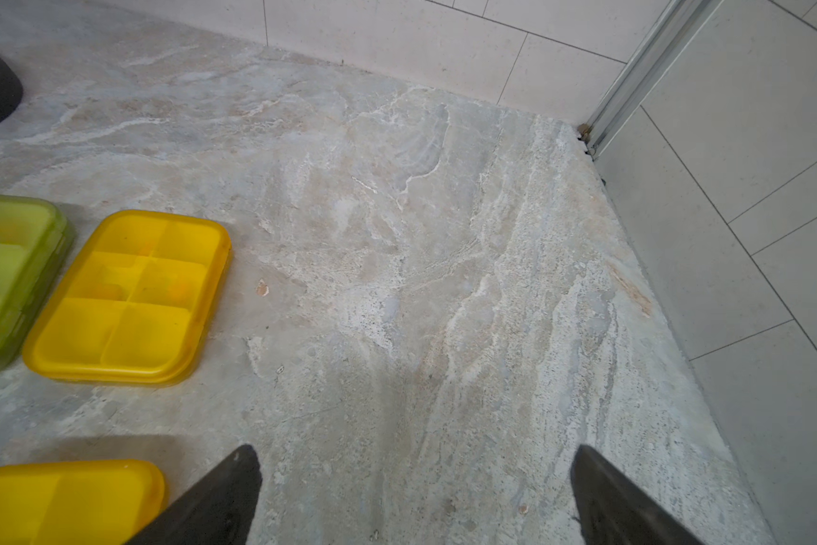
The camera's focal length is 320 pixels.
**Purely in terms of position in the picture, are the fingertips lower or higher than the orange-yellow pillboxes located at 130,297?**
Lower.

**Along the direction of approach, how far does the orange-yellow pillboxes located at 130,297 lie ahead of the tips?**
~89 millimeters.

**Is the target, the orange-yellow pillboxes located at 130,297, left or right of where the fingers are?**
Left.

